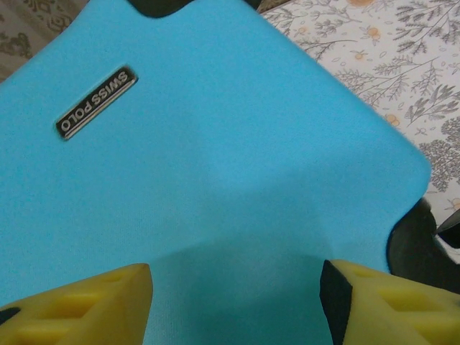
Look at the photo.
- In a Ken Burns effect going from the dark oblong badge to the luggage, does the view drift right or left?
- right
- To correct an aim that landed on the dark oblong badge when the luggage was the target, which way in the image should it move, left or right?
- right
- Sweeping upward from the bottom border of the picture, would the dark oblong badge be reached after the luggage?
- yes
